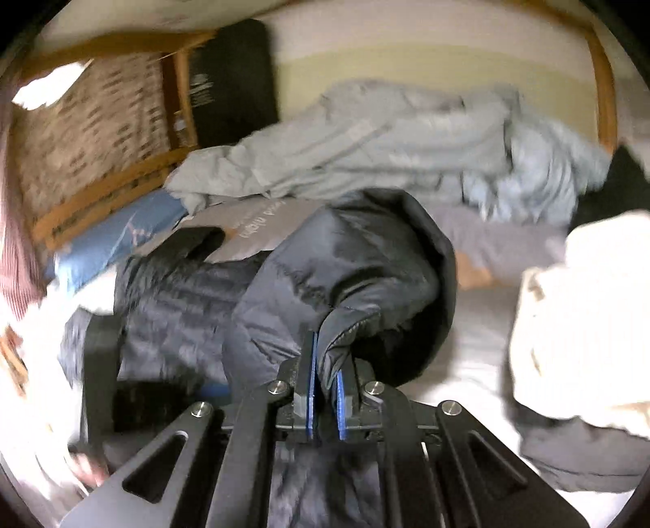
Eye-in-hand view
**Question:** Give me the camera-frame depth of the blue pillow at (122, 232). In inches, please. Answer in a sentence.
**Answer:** The blue pillow at (122, 232) sits 23.3 inches from the camera.

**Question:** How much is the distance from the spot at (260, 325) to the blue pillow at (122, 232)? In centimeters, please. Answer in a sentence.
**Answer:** Measured in 3D, the distance from the spot at (260, 325) to the blue pillow at (122, 232) is 77.8 centimeters.

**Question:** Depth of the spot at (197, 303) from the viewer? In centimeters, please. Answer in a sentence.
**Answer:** Measured from the camera, the spot at (197, 303) is 34.6 centimeters away.

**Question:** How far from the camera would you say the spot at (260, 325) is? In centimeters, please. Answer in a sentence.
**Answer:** The distance between the lens and the spot at (260, 325) is 13.0 centimeters.

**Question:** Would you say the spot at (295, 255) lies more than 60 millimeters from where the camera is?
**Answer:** Yep

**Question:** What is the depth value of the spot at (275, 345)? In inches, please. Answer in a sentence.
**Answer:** Along the camera's viewing axis, the spot at (275, 345) is 4.9 inches out.

